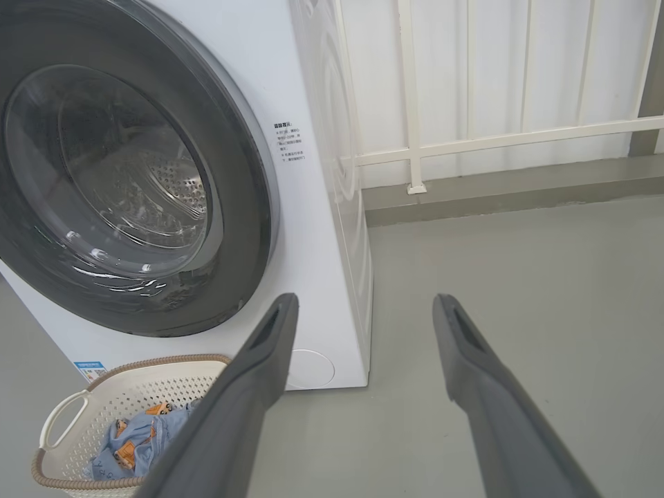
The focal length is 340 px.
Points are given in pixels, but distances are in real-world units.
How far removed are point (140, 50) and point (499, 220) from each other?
107.5 centimetres

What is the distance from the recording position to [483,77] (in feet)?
3.46

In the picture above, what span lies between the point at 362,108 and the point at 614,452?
1054 millimetres

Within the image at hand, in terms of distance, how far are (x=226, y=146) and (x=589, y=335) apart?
723 millimetres

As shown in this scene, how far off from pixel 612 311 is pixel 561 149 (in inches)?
30.34

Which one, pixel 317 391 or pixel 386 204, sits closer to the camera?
pixel 317 391

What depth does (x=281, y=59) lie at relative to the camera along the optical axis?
0.36 metres

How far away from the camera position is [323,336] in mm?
555

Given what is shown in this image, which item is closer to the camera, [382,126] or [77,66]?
[77,66]

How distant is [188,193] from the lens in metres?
0.51

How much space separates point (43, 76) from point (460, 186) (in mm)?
1165

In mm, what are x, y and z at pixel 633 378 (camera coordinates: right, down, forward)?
(508, 219, 529)

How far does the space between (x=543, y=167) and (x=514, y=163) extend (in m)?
0.11

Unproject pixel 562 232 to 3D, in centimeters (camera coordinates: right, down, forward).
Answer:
(68.8, -4.9, 97.1)

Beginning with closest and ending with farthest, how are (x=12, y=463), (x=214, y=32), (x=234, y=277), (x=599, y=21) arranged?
(x=214, y=32)
(x=234, y=277)
(x=12, y=463)
(x=599, y=21)

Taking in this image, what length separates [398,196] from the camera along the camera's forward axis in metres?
1.24

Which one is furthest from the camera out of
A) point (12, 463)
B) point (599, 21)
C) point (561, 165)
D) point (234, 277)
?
point (561, 165)

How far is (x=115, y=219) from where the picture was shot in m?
0.55

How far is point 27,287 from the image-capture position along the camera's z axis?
1.919 feet

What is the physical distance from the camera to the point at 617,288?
720mm

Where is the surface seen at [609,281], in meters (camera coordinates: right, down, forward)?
(0.647, 0.077, 0.745)

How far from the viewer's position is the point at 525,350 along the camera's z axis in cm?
63.3

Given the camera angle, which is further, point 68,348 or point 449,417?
point 68,348
